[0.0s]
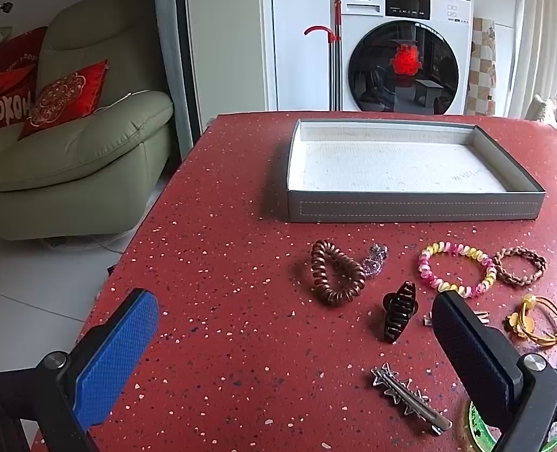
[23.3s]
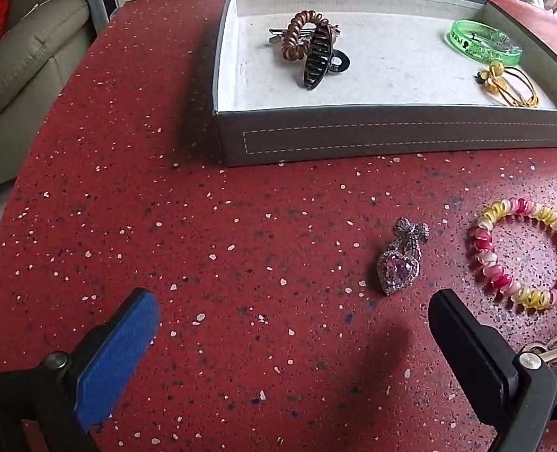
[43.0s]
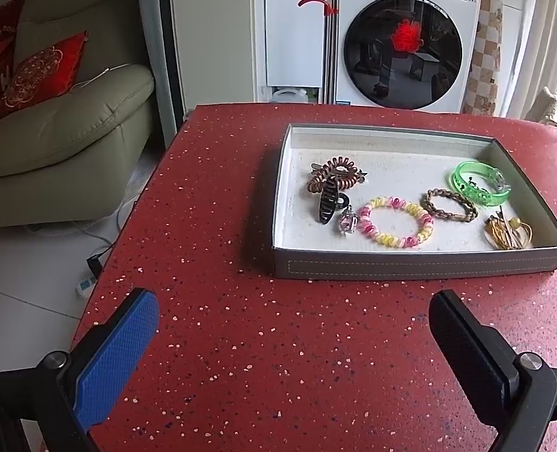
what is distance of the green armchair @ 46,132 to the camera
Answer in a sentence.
The camera is 74.0 cm from the green armchair @ 46,132.
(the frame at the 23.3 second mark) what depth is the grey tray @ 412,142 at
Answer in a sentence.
The camera is 16.1 cm from the grey tray @ 412,142.
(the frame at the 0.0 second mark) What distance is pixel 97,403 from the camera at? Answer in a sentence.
I'd say 6.8 cm.
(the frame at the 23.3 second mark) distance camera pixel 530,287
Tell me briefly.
Estimated at 12.3 cm.
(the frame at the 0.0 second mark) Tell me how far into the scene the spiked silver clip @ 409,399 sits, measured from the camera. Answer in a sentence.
It's roughly 16.6 cm from the lens.
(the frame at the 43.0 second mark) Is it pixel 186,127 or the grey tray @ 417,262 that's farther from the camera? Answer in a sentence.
The more distant is pixel 186,127.
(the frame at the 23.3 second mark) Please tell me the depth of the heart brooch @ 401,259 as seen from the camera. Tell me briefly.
Roughly 12.8 cm.
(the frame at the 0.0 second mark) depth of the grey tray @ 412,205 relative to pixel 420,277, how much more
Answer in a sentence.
I'd say 4.5 cm.
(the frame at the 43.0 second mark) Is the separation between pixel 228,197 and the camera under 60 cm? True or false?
true
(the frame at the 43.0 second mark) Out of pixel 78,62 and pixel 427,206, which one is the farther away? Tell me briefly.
pixel 78,62
